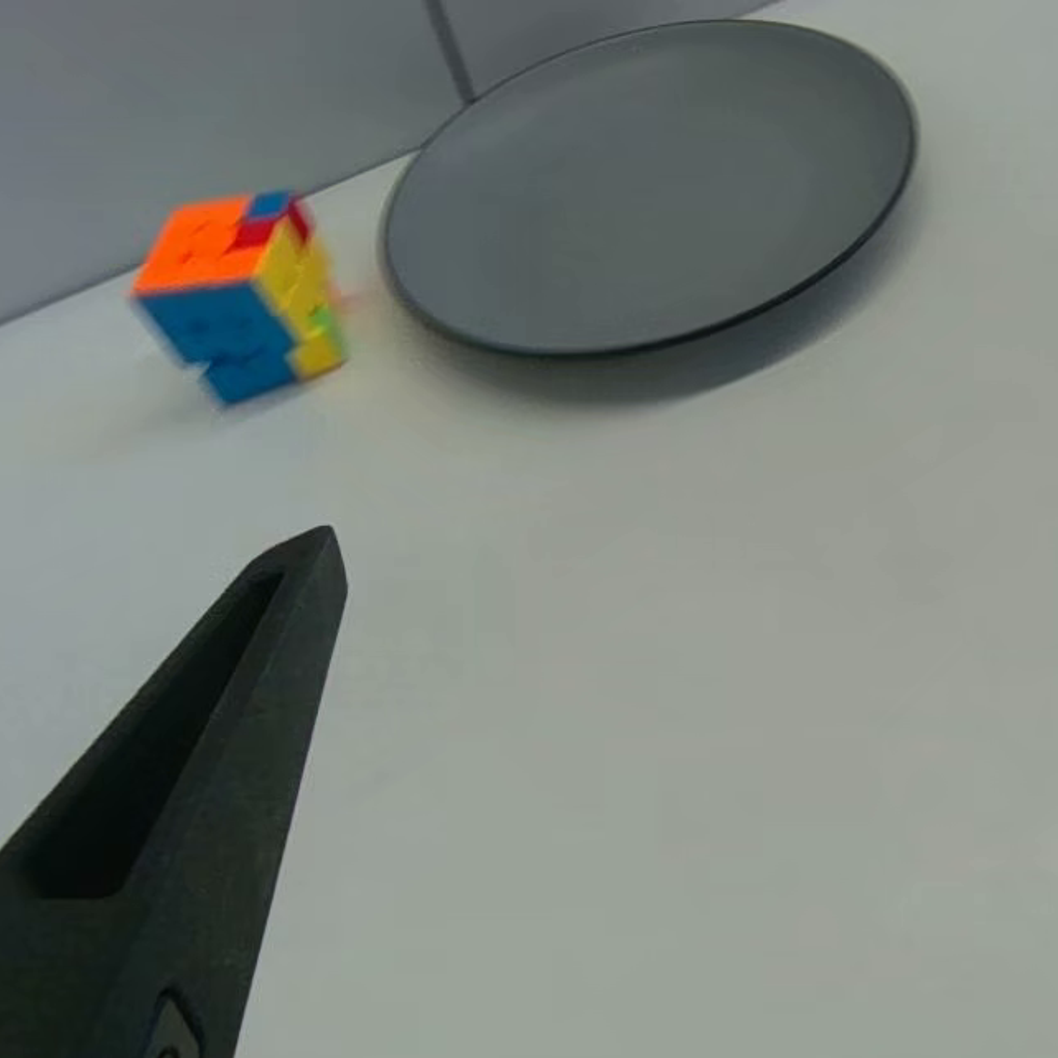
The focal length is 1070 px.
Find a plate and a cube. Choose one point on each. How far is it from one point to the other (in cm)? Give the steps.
Plate: at (650, 183), depth ≈ 45.7 cm
Cube: at (241, 292), depth ≈ 40.0 cm
Difference across the image ≈ 16.6 cm
Depth difference = 45.7 - 40.0 = 5.7 cm
Straight-line distance = sqrt(difference across the image^2 + depth difference^2) = sqrt(16.6^2 + 5.7^2) = 17.6 cm
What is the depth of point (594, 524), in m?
0.36
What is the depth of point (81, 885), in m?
0.08
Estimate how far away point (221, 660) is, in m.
0.10
